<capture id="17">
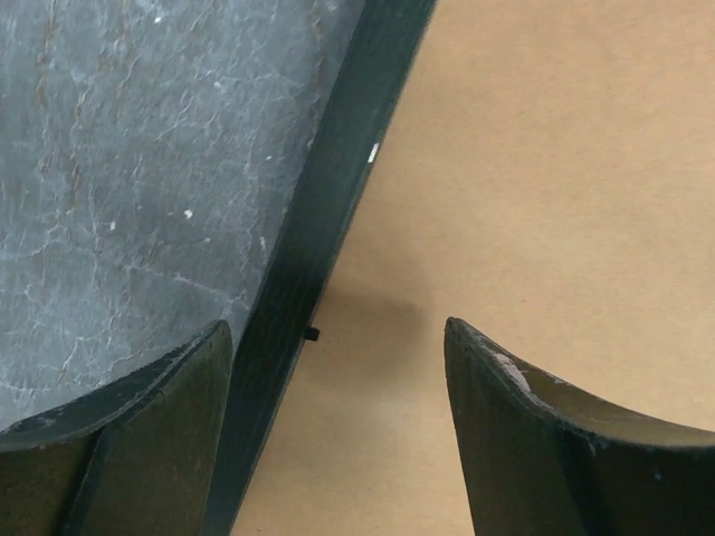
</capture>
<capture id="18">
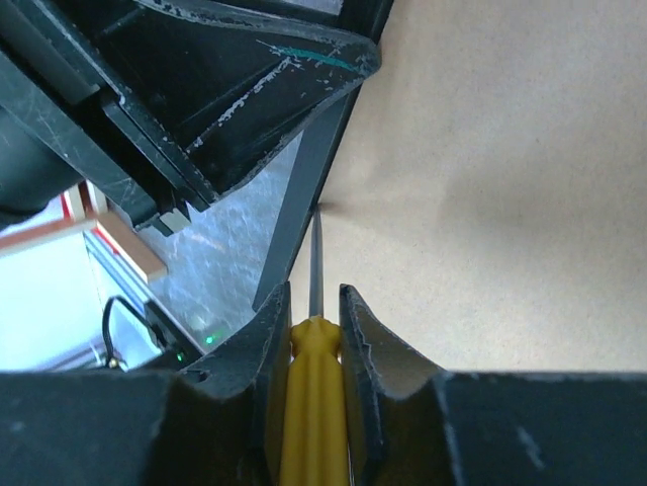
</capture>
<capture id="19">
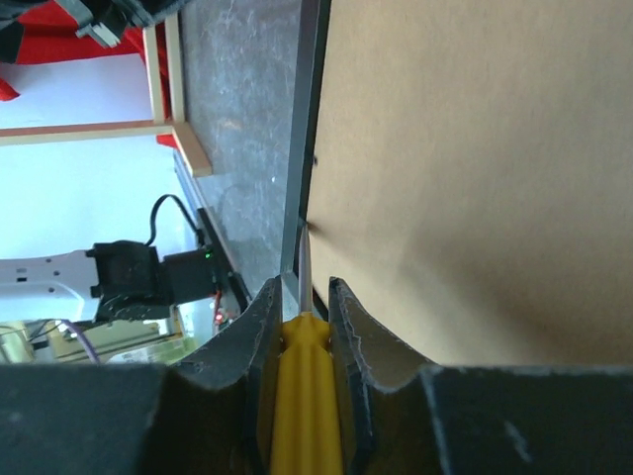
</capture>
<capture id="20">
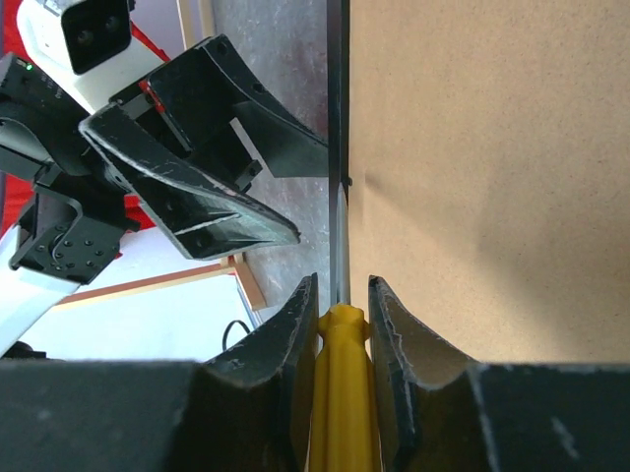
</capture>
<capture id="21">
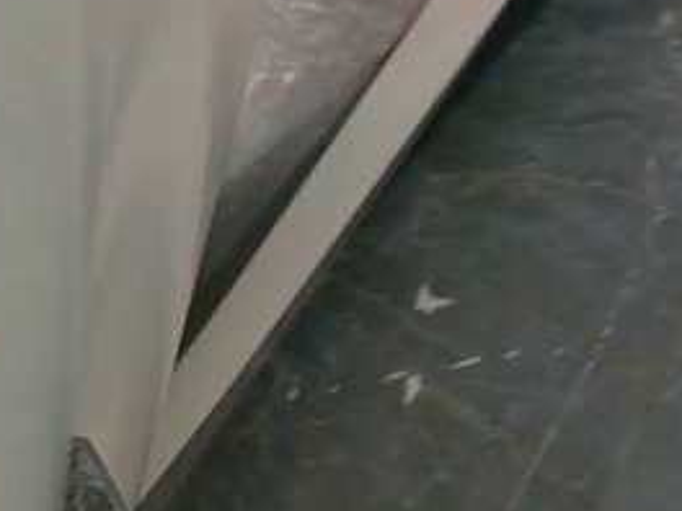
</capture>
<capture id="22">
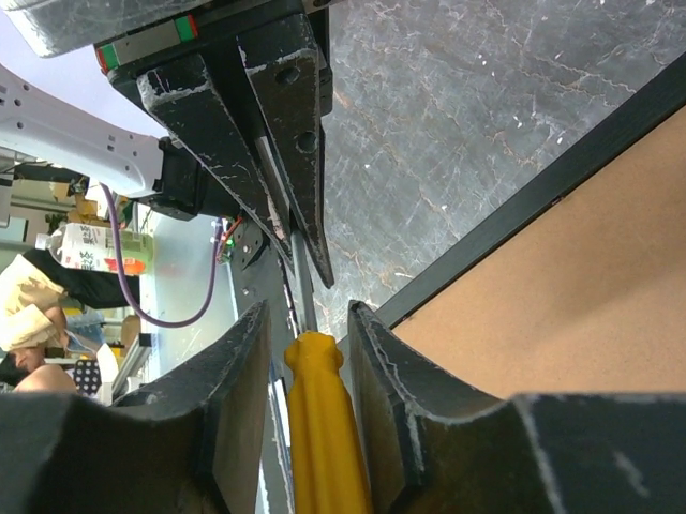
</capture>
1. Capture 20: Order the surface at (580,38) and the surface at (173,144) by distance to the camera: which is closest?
surface at (580,38)
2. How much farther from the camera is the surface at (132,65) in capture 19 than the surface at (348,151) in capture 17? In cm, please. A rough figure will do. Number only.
49
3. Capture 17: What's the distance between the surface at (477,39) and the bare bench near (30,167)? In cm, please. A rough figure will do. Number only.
15
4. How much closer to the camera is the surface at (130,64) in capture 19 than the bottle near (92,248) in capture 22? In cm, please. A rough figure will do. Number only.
27
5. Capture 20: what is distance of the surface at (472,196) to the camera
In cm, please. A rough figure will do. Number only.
15
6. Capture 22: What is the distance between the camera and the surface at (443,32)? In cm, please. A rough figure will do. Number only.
37
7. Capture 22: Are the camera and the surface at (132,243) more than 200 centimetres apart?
no
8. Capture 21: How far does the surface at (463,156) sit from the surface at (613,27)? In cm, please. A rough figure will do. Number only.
5
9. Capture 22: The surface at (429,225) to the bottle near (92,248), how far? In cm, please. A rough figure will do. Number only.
80
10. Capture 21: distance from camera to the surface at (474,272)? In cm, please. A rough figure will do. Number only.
32
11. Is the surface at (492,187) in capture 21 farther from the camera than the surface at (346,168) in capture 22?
no
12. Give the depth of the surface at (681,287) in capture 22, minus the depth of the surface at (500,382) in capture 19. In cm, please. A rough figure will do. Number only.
17
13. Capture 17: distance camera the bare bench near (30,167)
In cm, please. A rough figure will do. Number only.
16
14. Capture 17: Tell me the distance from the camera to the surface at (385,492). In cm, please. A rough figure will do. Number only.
17
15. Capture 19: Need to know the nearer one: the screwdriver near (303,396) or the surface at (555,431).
surface at (555,431)
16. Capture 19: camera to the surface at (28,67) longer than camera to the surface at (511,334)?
yes
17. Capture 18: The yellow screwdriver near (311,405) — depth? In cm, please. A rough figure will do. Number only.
10
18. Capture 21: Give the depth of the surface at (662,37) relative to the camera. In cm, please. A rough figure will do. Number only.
31
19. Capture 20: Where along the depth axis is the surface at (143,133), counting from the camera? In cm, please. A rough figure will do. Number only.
23
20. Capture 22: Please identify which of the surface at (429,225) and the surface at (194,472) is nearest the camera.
surface at (194,472)
